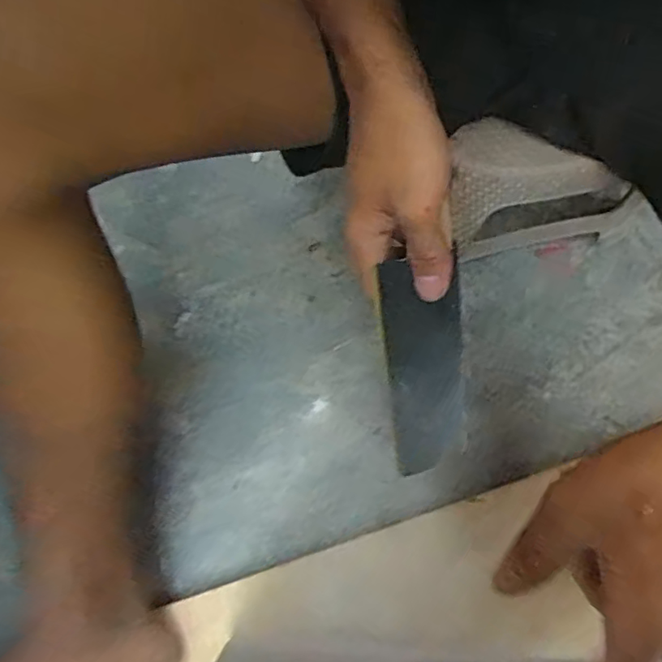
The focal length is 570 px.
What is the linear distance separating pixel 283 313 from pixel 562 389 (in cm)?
30.0

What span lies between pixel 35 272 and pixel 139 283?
0.161m

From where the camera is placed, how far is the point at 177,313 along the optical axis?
2.012 ft

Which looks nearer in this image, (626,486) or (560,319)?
(626,486)

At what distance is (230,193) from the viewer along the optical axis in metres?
0.654

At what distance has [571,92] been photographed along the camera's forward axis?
40.4 centimetres

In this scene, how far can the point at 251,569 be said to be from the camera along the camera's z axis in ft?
1.728

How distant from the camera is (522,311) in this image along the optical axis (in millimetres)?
608

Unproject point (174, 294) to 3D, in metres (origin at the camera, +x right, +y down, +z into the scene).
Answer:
(-0.171, -0.040, 0.622)

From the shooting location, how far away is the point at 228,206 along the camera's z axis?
652 mm

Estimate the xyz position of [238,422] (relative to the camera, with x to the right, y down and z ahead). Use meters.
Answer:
(-0.093, 0.092, 0.573)

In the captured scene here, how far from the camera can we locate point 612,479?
9.60 inches

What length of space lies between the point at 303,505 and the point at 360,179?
1.118 ft

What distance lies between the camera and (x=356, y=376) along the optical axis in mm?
585

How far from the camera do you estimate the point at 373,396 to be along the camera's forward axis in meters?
0.576

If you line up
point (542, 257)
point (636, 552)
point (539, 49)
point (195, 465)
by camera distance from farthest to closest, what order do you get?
point (542, 257)
point (195, 465)
point (539, 49)
point (636, 552)

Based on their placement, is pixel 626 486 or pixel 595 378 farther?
pixel 595 378

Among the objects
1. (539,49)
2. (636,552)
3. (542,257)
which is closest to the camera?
(636,552)

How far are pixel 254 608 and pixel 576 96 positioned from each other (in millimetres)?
479

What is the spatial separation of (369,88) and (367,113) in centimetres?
1.4

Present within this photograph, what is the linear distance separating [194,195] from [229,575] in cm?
40.3

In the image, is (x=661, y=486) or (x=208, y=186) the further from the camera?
(x=208, y=186)

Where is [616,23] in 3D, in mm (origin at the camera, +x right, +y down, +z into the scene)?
(188, -201, 374)
